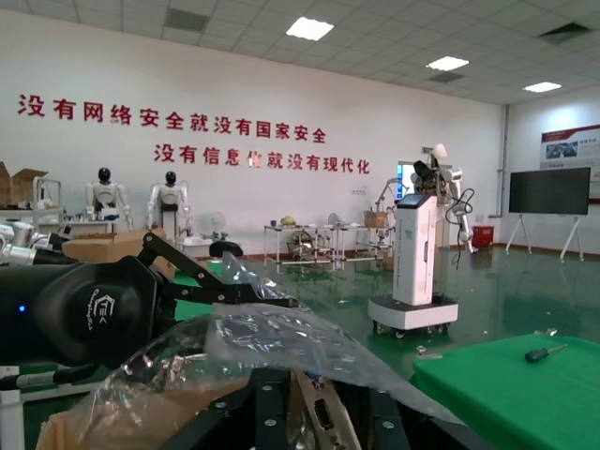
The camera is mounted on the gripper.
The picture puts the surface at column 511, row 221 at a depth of 9.2 m.
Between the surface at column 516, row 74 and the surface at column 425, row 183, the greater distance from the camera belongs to the surface at column 516, row 74.
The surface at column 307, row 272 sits 6.0 m from the camera.
